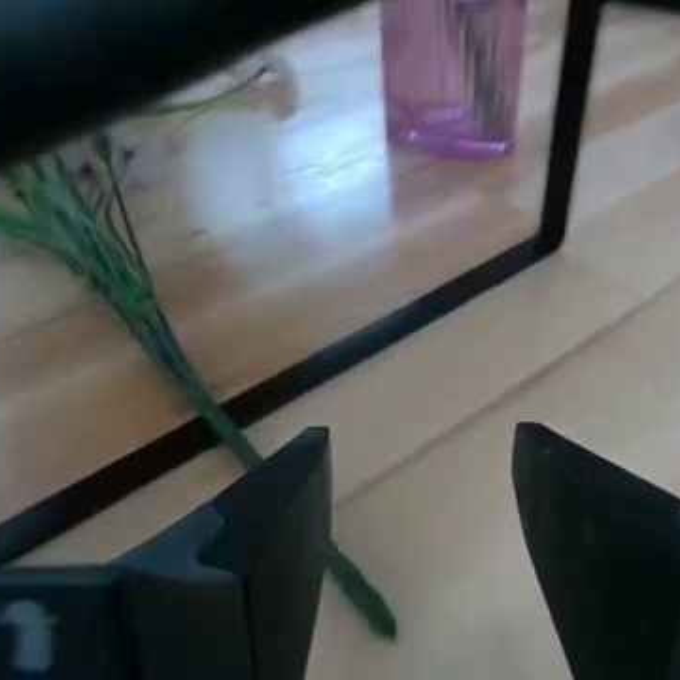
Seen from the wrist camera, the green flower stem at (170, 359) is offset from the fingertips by 7 cm left.
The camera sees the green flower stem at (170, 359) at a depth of 18 cm.
